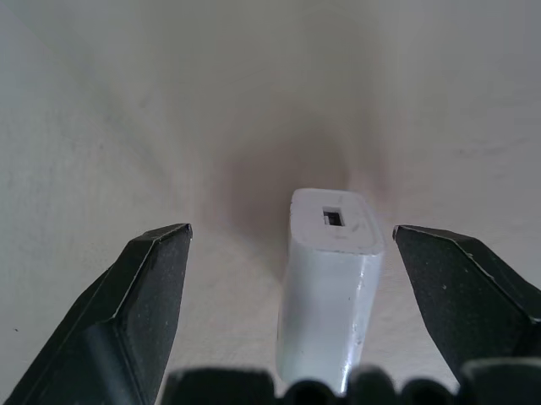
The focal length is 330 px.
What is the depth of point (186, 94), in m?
0.105
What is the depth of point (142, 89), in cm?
10.4
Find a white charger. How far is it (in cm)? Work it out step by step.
Position in the image: (330, 278)
Edges: (283, 285), (375, 295)
Apparent size = √((375 − 283)² + (295 − 285)²) = 93 px
True size ≈ 2.3 cm
Depth = focal length × true size / apparent size = 330 × 2.3 / 93 = 8.2 cm
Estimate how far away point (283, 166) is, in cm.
10.8
